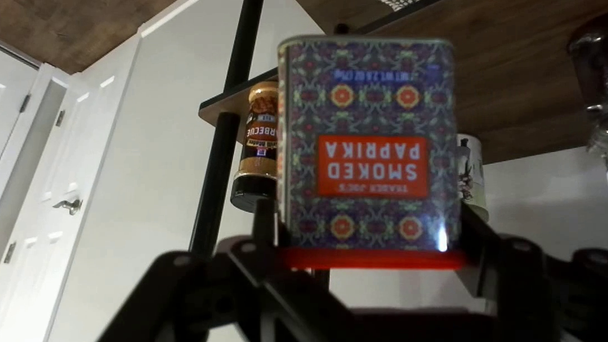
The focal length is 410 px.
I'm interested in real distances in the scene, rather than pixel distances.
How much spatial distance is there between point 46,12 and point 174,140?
3.933 feet

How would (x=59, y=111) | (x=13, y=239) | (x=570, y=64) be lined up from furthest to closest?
1. (x=59, y=111)
2. (x=13, y=239)
3. (x=570, y=64)

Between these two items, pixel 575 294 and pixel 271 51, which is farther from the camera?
pixel 271 51

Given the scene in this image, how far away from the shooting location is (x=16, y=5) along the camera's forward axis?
1.914m

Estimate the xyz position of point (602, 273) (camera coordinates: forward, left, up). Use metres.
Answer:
(0.112, -0.079, -0.027)

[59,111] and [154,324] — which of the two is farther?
[59,111]

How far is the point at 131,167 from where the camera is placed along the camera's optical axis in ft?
4.806

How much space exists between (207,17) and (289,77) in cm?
157.4

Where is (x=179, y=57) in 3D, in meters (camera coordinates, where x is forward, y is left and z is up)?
(1.588, 0.486, 0.443)

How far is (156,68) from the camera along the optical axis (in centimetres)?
168.5

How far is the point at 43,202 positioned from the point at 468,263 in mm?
2159

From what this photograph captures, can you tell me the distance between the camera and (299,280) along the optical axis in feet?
0.320

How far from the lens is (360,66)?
0.471 feet

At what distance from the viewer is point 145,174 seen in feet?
4.523

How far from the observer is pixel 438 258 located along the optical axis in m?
0.136

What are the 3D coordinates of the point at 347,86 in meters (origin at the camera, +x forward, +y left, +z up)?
(0.142, -0.015, 0.029)

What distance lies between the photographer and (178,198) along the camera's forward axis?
1.190 metres

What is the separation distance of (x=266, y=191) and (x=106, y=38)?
204.4cm

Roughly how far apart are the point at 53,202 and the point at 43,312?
0.554 m

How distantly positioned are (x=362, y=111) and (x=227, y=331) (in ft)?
2.785

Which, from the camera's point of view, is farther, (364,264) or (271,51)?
(271,51)

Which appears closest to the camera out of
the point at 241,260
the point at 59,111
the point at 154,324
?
the point at 154,324

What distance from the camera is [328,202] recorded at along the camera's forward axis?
0.137 metres
